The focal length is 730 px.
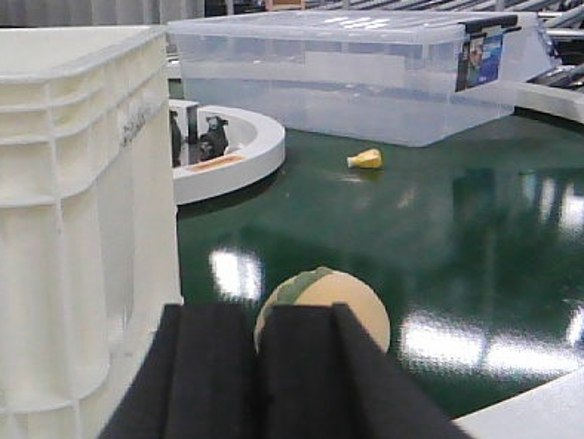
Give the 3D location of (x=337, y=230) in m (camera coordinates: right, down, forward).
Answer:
(0.047, 0.011, 0.765)

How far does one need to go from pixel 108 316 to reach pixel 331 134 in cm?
84.6

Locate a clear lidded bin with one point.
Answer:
[356, 76]

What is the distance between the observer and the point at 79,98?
30.5 cm

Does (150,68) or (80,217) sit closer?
(80,217)

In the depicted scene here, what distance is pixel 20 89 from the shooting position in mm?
285

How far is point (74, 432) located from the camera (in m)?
0.341

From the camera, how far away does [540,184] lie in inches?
35.77

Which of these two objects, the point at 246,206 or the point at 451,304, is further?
the point at 246,206

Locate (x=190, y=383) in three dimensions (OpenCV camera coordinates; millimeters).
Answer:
(-13, 21, 95)

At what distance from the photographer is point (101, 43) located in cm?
53.4

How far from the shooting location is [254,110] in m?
1.328

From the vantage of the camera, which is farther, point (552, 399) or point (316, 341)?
point (552, 399)

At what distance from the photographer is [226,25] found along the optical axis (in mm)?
1316

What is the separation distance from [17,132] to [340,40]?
92.1 centimetres

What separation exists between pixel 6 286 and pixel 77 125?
0.251 feet

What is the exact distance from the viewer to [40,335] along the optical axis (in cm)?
32.7

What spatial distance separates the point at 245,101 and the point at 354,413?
4.184 ft
